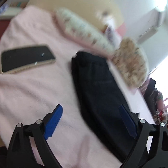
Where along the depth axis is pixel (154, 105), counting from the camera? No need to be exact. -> about 118 centimeters
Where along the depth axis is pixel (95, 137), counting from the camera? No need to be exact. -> about 14 centimeters
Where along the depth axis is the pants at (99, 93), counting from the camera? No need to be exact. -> about 20 centimeters
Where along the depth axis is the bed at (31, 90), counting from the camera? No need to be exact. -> about 11 centimeters
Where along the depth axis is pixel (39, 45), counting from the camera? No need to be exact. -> about 18 centimeters
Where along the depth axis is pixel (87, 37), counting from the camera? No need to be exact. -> about 35 centimeters
